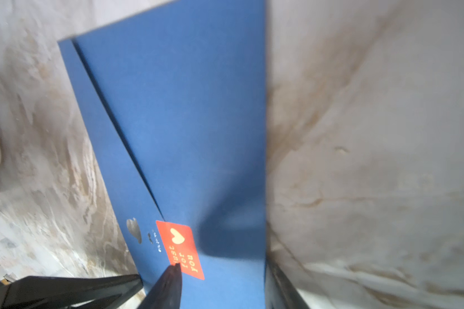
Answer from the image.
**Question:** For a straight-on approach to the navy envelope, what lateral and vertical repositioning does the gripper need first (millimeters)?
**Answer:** 23 left; 85 up

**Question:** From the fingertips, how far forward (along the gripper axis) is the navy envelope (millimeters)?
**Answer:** 20

